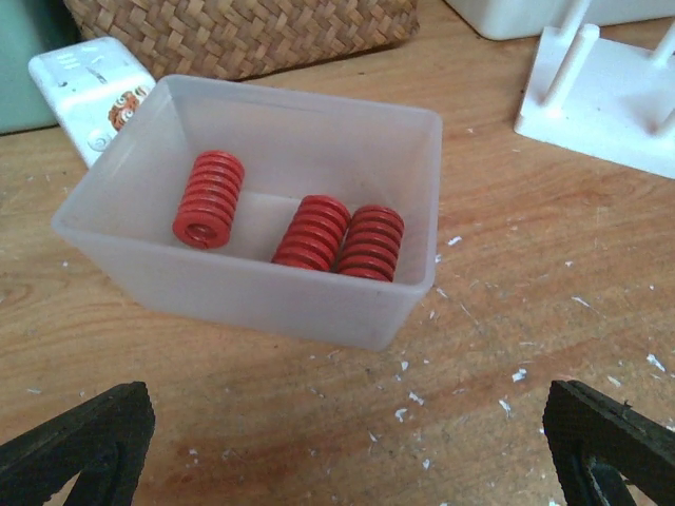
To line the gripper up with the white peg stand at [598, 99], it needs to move 19.5 centimetres to the right.
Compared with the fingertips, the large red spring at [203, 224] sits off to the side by 7.5 centimetres to the left.
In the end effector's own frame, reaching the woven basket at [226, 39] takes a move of 8.9 centimetres to the left, 8.7 centimetres up and 26.1 centimetres forward.
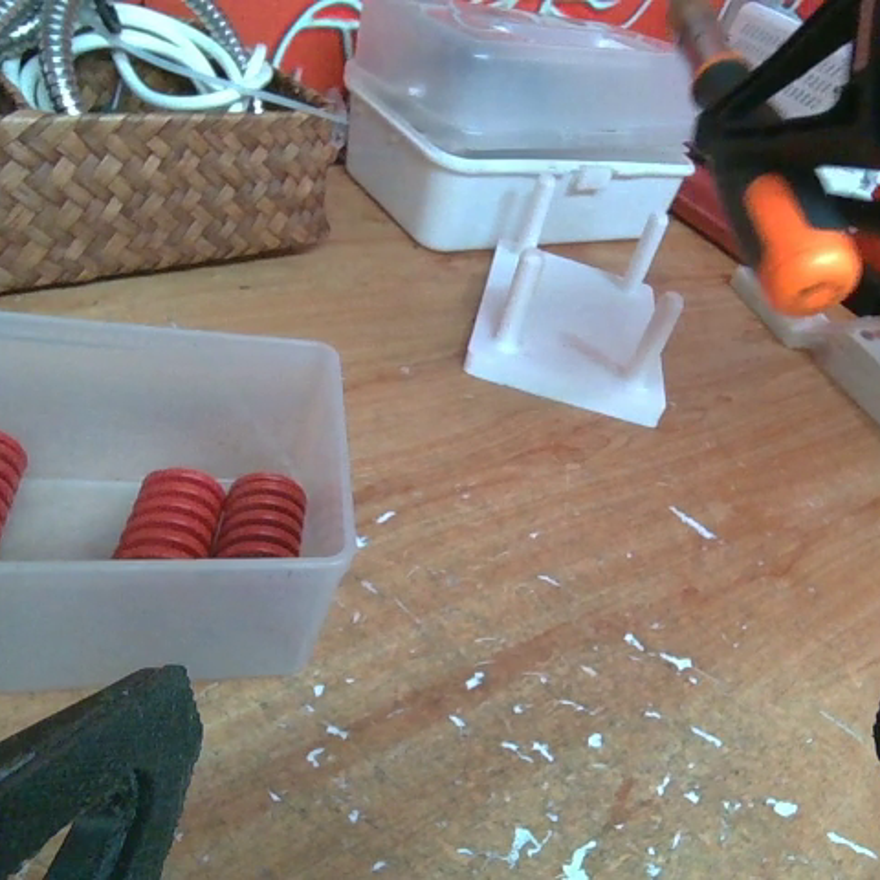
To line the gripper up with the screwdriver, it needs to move 8.6 centimetres to the right.
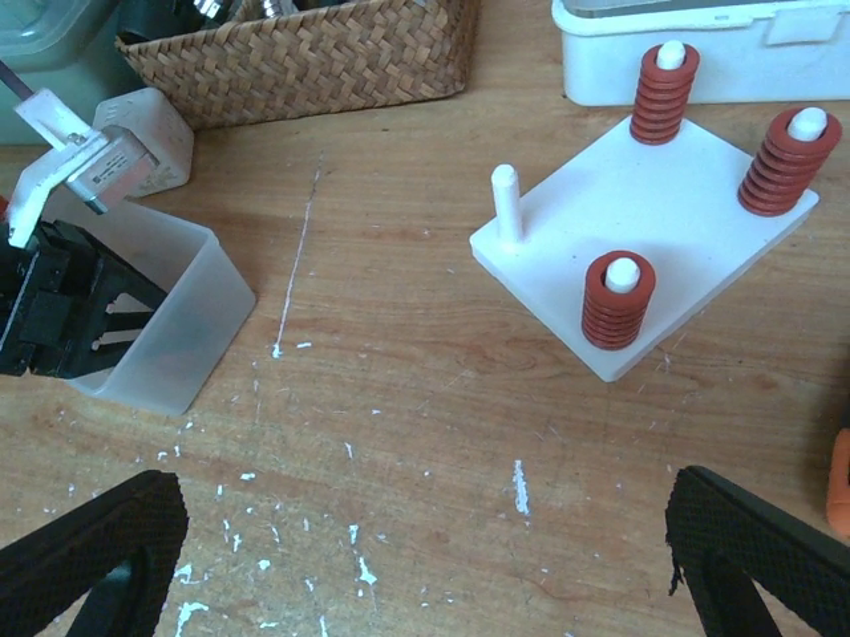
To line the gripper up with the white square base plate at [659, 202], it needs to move 13.6 centimetres to the right.
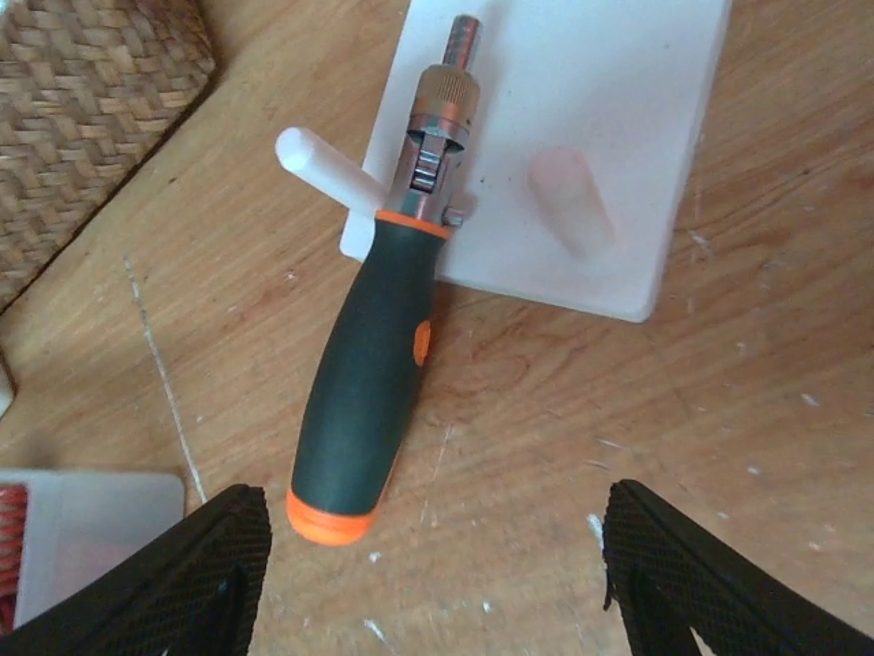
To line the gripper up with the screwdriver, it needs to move 2.3 centimetres to the left.
